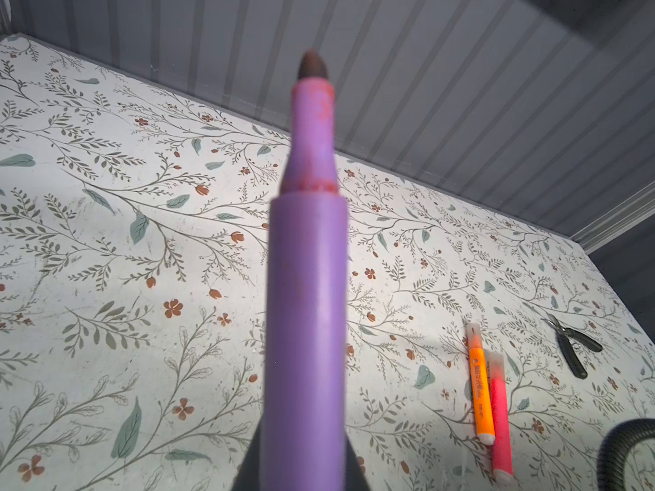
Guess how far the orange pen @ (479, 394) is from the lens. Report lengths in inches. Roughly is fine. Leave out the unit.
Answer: 13
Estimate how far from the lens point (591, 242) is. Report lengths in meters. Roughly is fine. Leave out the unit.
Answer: 0.79
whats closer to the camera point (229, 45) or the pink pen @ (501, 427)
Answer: pink pen @ (501, 427)
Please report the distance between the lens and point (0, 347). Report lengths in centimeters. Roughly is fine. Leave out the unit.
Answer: 18
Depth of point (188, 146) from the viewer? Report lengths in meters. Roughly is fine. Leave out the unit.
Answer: 0.38
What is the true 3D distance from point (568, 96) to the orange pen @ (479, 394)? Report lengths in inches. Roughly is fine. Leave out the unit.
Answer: 20
